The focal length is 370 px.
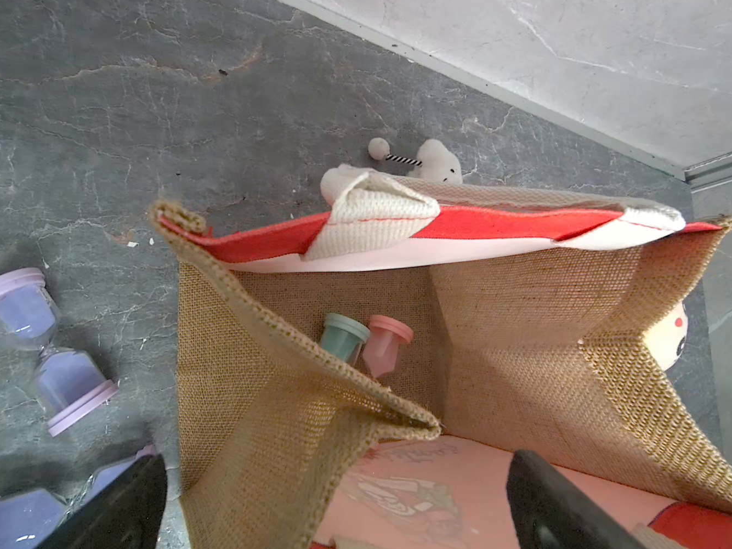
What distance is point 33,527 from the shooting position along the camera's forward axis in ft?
0.70

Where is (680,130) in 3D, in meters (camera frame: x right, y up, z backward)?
(0.482, 0.209, -0.605)

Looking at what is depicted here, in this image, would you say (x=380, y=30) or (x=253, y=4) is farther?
(x=380, y=30)

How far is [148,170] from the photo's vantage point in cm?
29.7

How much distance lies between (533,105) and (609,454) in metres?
0.46

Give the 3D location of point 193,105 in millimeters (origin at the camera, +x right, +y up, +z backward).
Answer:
(-158, 144, -321)

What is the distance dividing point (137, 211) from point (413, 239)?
0.858 ft

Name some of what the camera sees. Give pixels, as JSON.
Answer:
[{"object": "burlap side panel", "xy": [269, 411]}]

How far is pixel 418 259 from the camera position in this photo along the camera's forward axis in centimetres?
15.6

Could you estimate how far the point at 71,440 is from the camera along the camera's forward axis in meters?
0.25

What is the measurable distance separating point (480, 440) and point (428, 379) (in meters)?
0.07

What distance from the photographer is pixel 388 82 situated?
42.3cm

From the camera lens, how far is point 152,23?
315 mm

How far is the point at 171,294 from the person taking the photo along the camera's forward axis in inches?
11.50

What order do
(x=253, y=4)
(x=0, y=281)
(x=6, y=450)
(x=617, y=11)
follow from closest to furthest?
(x=0, y=281)
(x=6, y=450)
(x=253, y=4)
(x=617, y=11)

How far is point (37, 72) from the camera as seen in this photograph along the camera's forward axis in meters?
0.27

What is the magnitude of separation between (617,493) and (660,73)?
51.9 centimetres

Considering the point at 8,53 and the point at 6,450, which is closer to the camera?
the point at 6,450
